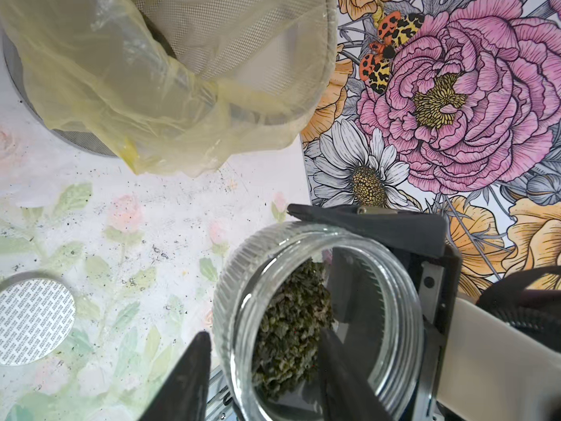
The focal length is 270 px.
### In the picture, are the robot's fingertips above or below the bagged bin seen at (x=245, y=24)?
Below.

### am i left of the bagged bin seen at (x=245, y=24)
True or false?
False.

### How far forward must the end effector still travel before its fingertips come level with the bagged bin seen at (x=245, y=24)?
Roughly 12.5 inches.

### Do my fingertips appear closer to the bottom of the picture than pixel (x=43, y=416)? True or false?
False.

